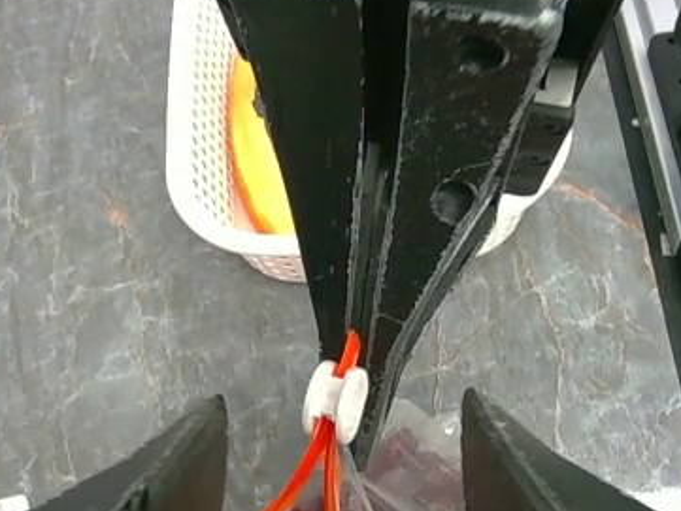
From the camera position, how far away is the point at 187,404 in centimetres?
46.3

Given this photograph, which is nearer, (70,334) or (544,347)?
(544,347)

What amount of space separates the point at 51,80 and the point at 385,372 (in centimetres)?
56.9

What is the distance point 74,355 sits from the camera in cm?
49.5

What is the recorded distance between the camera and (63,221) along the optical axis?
0.56m

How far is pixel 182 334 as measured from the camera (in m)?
0.49

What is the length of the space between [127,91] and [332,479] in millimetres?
523

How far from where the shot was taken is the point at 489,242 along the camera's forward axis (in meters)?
0.47

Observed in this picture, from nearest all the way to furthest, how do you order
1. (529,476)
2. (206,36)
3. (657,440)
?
(529,476)
(657,440)
(206,36)

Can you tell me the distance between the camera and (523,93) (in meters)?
0.12

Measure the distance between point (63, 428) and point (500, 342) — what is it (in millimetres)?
283

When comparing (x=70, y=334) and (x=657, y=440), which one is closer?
(x=657, y=440)

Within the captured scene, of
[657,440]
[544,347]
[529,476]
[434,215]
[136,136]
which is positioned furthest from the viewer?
[136,136]

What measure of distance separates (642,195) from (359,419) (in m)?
0.41

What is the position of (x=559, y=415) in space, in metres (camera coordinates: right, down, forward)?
(0.128, 0.094, 0.423)

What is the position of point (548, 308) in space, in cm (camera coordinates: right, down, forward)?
(13.0, 3.3, 46.0)

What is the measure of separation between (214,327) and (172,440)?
378 millimetres

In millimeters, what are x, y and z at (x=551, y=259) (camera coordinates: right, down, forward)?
(137, 3, 478)

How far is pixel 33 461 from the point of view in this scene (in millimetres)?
459

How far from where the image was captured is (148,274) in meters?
0.52

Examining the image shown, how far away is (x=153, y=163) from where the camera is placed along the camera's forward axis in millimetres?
574
